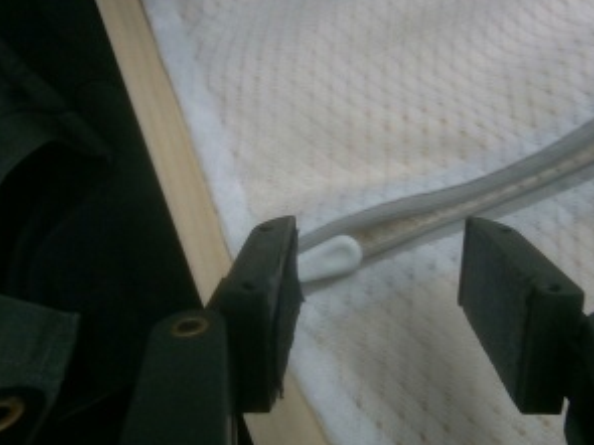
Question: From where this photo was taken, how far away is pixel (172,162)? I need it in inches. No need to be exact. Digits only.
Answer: 6

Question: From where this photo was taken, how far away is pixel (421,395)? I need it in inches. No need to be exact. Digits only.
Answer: 5

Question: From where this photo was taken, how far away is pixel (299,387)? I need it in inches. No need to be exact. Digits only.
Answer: 5

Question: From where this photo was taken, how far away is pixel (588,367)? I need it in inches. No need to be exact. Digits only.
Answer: 2

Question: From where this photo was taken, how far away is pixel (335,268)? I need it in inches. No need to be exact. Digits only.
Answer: 5

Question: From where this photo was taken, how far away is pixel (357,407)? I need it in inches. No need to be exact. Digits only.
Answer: 5

